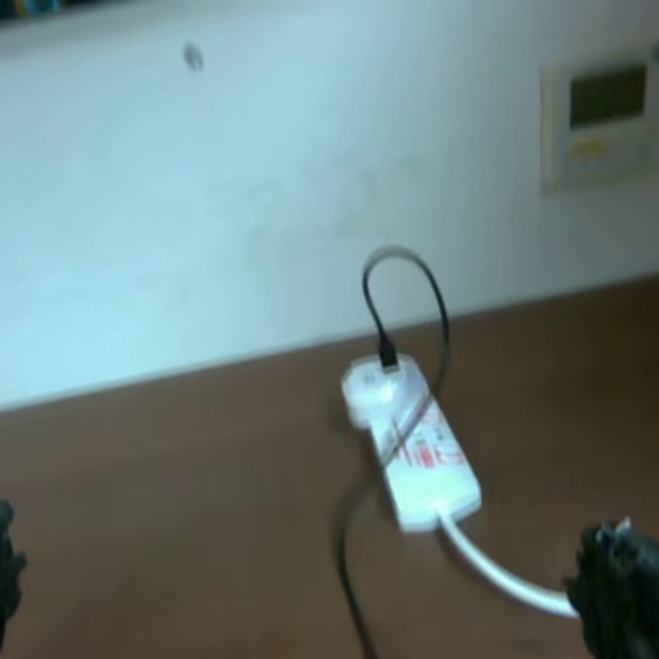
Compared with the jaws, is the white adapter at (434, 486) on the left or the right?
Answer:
Aligning the TCP with the white adapter at (434, 486) requires a shift to the right.
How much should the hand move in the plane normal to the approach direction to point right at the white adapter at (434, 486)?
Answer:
To line the gripper up with the white adapter at (434, 486) in its own frame, it should move 9.7 cm to the right and 21.7 cm down.
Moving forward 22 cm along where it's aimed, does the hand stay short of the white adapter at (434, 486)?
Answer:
yes
